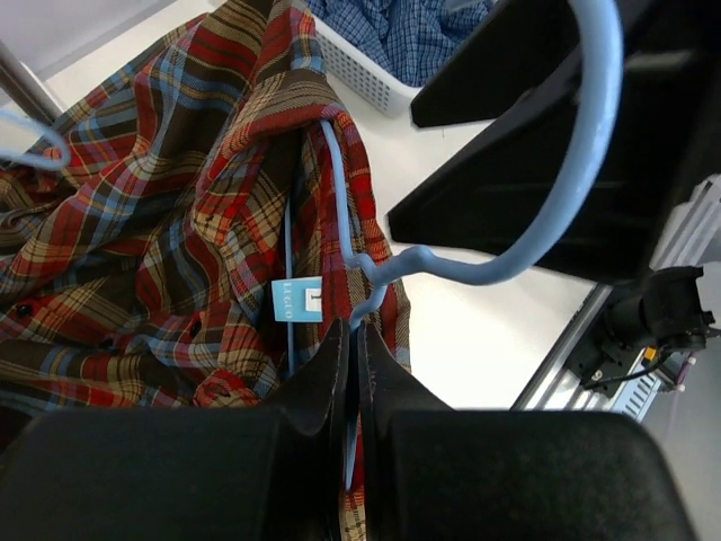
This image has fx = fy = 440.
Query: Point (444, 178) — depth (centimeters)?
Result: 14 cm
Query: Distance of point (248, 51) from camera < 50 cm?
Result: Yes
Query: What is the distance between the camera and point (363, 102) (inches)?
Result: 24 in
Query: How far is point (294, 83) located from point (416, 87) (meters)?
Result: 0.35 m
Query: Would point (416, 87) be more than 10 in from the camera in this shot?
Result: Yes
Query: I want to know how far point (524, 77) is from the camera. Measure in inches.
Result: 8 in
